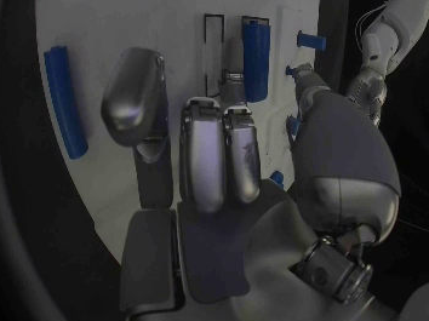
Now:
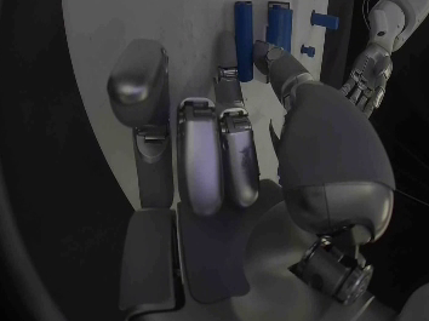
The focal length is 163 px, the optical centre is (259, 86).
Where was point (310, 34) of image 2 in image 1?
[297, 55]
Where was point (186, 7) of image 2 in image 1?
[155, 17]
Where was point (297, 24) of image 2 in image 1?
[281, 44]
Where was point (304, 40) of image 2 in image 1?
[290, 61]
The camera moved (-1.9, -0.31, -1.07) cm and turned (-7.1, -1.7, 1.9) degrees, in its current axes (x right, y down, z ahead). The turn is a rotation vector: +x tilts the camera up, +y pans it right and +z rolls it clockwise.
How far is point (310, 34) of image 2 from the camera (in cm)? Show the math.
In image 1: (297, 55)
Lens distortion: too large to triangulate
Depth ≈ 26.8 cm
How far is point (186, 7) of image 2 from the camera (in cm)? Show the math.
In image 1: (155, 17)
Lens distortion: too large to triangulate
Depth ≈ 10.4 cm
